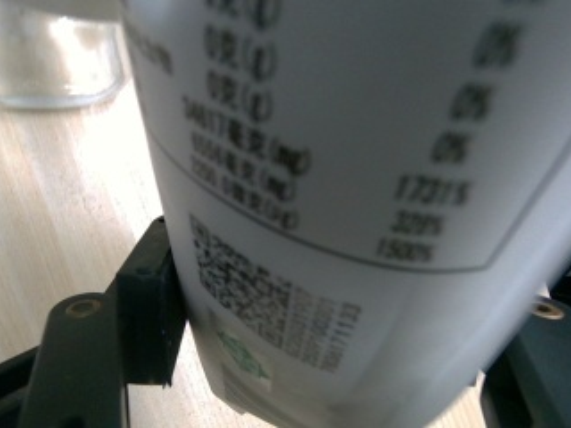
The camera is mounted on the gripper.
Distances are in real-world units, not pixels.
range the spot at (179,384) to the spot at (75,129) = 12 cm
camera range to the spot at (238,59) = 4 cm
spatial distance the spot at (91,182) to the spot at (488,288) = 15 cm
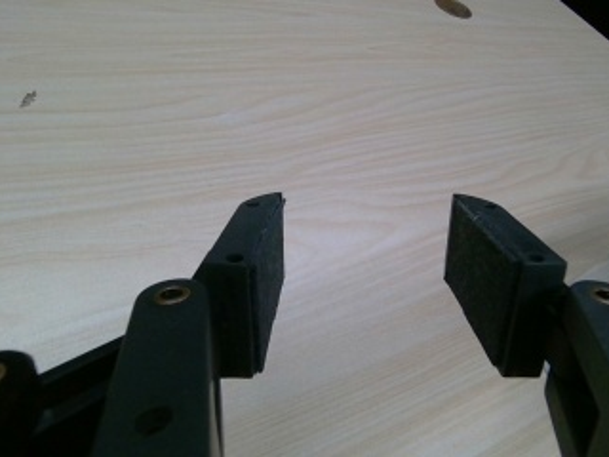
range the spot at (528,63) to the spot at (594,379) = 49 cm
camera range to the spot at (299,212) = 25 cm
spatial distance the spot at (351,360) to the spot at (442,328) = 6 cm
